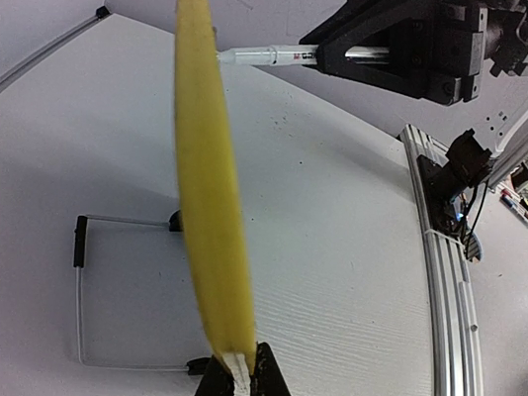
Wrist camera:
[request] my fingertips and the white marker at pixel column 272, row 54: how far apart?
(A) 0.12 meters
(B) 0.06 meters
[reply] A
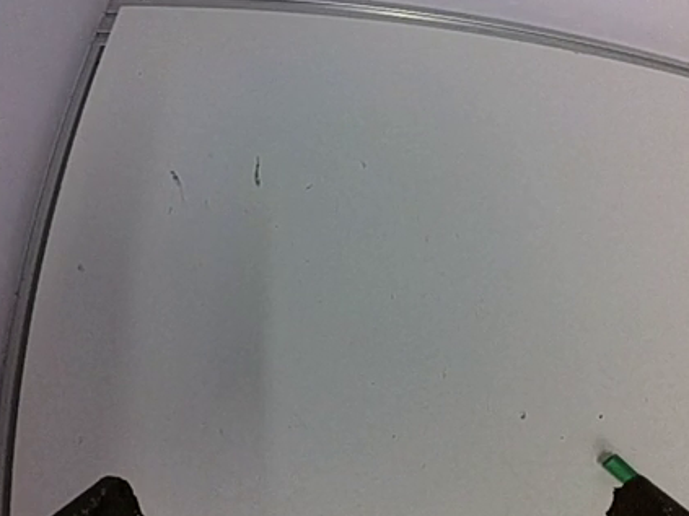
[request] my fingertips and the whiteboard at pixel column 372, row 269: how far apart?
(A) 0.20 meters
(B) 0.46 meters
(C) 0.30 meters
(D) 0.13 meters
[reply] C
